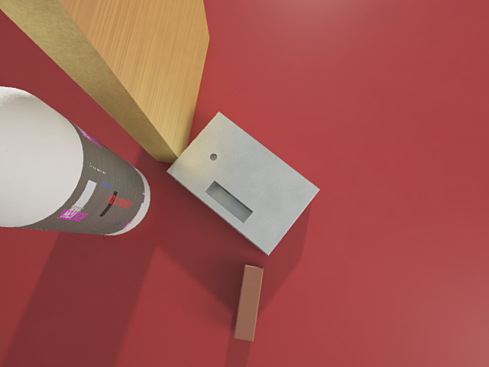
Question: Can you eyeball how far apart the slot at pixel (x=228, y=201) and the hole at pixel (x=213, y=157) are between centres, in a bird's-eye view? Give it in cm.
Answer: about 3.7 centimetres

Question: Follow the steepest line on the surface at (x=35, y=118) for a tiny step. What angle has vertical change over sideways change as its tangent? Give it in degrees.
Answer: about 65 deg

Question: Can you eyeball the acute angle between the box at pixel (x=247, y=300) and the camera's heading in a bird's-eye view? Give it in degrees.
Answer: about 9 deg

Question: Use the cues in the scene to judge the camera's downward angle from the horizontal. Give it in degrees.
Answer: about 79 deg

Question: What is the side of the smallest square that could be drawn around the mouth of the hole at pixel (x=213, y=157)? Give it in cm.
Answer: about 0.6 centimetres

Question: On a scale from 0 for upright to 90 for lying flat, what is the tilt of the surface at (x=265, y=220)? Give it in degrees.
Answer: about 90 deg

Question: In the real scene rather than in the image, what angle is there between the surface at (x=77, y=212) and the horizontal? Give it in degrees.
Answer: about 90 deg

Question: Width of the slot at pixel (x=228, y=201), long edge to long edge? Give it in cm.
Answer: about 1.1 centimetres

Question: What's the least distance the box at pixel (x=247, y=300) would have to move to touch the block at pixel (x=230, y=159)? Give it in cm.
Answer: about 1.0 centimetres

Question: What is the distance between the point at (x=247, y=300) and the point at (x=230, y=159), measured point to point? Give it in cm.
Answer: about 10.6 centimetres

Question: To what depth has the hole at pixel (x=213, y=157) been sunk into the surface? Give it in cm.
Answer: about 0.5 centimetres

